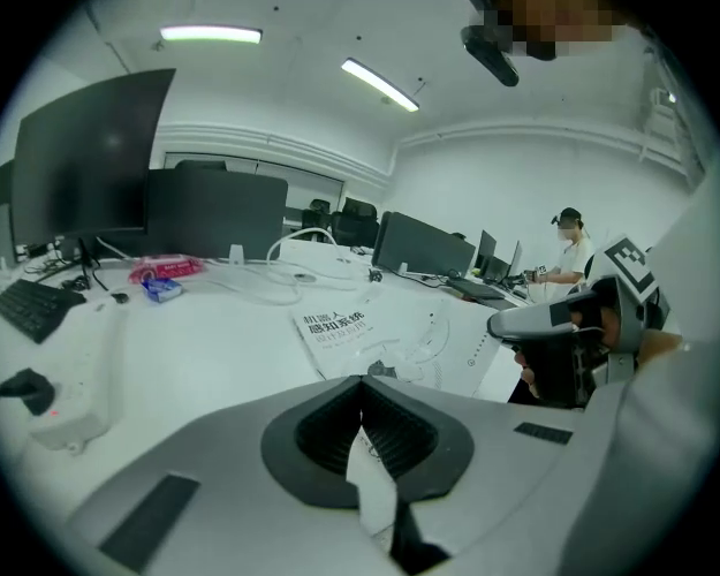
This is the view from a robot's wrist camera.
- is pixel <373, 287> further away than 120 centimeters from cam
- No
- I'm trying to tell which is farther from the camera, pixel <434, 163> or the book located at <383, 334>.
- Pixel <434, 163>
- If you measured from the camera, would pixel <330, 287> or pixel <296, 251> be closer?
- Pixel <330, 287>
